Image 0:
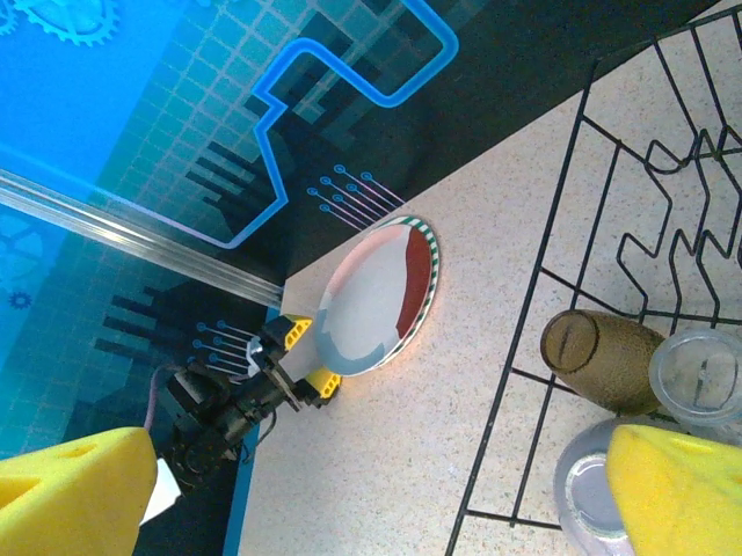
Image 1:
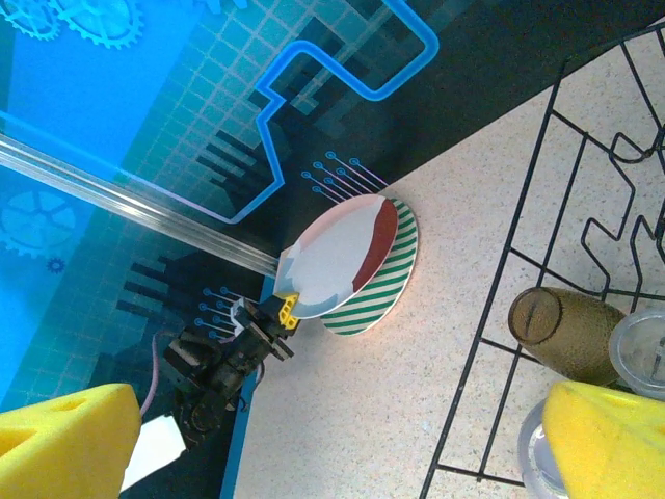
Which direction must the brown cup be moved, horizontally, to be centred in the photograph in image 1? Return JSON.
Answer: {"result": "left"}
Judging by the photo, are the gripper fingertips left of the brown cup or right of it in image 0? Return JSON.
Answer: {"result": "left"}
